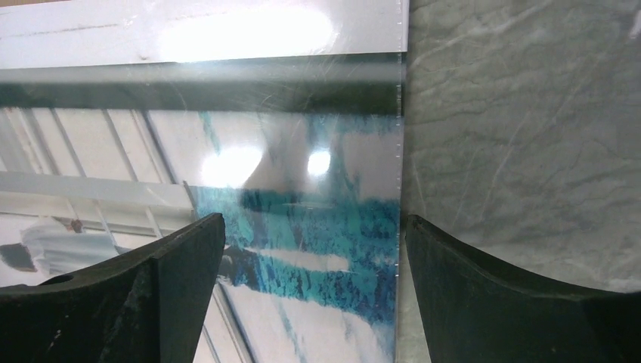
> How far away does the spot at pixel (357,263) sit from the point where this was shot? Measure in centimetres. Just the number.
16.5
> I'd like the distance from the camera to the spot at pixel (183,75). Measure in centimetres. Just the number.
14.5
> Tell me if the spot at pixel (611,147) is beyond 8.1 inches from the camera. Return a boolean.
False
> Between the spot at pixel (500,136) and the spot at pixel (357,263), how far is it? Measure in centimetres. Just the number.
8.8
